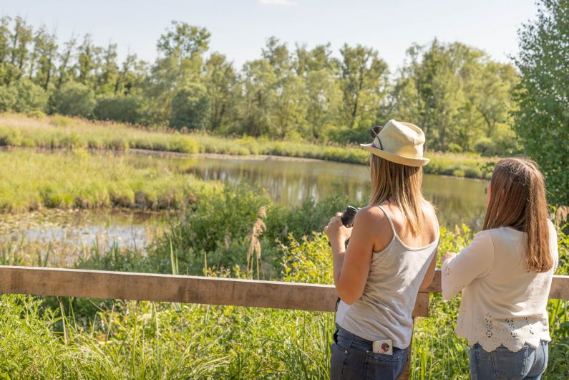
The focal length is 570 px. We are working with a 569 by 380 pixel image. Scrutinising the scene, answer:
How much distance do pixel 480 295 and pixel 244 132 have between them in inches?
1629

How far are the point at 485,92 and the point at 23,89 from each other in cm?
3451

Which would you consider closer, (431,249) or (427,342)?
(431,249)

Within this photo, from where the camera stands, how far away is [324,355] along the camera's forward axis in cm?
282

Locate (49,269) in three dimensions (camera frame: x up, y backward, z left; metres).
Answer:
(-0.35, -2.52, 1.05)

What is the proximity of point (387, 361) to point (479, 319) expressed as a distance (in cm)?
40

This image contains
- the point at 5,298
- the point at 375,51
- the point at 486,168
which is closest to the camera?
the point at 5,298

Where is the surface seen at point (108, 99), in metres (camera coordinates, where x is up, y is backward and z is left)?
(6.94, -43.41, 13.50)

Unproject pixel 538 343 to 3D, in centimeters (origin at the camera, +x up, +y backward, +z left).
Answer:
(-57, -211, -95)

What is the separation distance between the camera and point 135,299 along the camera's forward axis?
256 centimetres

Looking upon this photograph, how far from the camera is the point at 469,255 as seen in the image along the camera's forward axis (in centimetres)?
205

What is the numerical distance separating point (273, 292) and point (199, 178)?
15.9m

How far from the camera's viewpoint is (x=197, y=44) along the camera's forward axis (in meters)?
52.5

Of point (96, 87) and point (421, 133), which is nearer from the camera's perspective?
point (421, 133)

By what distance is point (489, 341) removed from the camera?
6.85 ft

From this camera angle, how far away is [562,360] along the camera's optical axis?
3.23 m

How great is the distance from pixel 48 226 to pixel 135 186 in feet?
12.7

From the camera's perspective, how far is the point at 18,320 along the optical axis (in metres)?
2.88

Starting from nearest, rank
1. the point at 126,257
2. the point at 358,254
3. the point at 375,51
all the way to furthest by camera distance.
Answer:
the point at 358,254, the point at 126,257, the point at 375,51

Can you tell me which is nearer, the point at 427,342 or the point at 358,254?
the point at 358,254

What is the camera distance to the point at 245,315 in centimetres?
365

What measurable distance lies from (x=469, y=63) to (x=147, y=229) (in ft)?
150

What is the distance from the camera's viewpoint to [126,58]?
50688 mm
